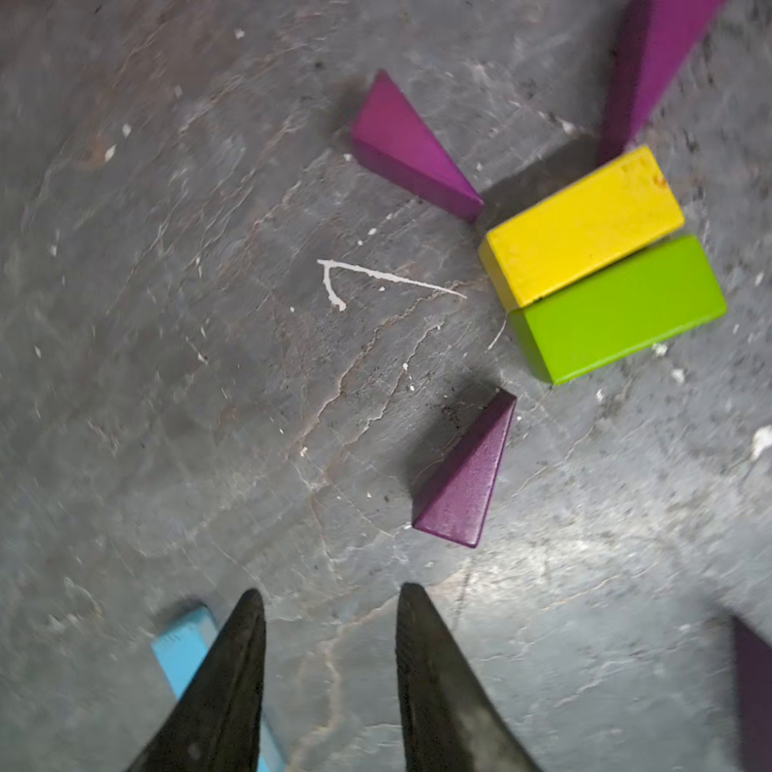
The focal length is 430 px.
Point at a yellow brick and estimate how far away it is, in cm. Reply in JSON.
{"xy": [584, 225], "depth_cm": 15.4}
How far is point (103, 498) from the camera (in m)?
0.24
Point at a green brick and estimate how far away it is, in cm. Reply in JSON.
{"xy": [617, 309], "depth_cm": 15.3}
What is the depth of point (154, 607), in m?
0.23
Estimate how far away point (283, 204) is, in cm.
20.7
